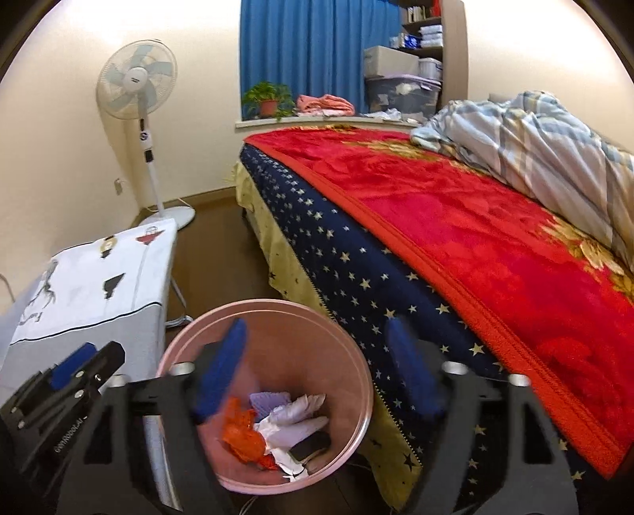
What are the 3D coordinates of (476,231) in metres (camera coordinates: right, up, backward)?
(0.166, 0.030, -0.212)

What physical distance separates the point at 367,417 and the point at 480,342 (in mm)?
137

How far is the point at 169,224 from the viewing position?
1.669ft

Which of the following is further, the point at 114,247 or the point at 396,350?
the point at 114,247

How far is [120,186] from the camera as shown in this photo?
3.286ft

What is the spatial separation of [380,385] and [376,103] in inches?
98.89

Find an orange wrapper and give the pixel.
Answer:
(242, 433)

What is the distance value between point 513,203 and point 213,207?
1565 mm

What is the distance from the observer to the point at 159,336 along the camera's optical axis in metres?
0.266

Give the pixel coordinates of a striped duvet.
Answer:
[534, 142]

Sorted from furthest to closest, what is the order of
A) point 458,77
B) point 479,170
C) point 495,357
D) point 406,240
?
point 458,77, point 479,170, point 406,240, point 495,357

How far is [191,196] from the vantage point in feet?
4.714

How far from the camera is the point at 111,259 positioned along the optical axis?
15.86 inches

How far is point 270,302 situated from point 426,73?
261.8cm

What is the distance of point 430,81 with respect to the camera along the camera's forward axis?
5.331 ft

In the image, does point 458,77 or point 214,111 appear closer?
point 214,111

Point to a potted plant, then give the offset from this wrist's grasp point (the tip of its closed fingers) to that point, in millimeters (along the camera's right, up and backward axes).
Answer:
(269,99), offset (-342, 1195, -1325)

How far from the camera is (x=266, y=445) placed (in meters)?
0.300

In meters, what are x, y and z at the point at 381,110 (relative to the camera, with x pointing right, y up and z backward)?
(0.631, 1.459, -1.990)

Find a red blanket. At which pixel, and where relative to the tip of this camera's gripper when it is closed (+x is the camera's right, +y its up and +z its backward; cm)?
[475,237], offset (15.6, 5.8, -7.3)

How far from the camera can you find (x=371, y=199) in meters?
0.282
